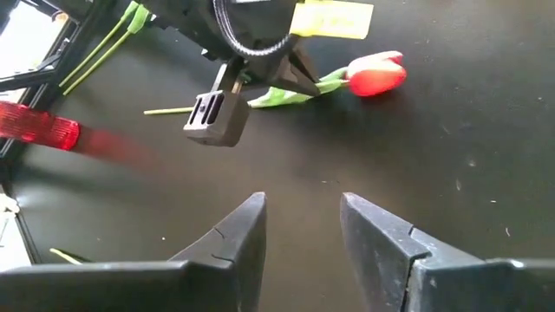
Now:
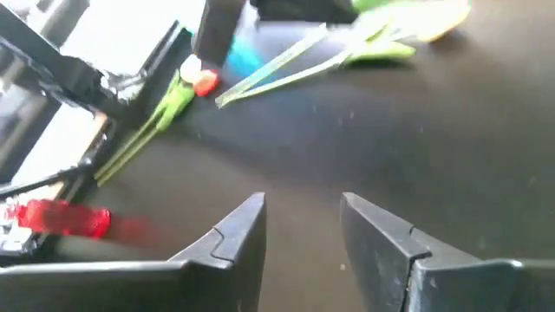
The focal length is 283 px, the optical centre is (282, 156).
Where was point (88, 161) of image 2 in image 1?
[50, 67]
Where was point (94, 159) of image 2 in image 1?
[57, 64]
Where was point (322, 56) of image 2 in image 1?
out of view
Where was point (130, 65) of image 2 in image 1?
out of view
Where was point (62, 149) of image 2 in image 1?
[19, 52]
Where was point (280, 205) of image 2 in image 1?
[261, 122]
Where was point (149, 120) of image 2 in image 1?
[117, 24]
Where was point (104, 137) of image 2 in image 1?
[66, 40]
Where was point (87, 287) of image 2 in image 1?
on the gripper
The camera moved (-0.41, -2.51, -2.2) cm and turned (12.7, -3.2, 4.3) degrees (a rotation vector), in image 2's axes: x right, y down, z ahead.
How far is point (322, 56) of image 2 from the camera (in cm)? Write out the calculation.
In image 1: out of view, so can't triangulate
Estimated depth ≈ 38.9 cm
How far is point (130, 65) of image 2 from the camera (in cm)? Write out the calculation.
In image 1: out of view, so can't triangulate
Estimated depth ≈ 66.8 cm
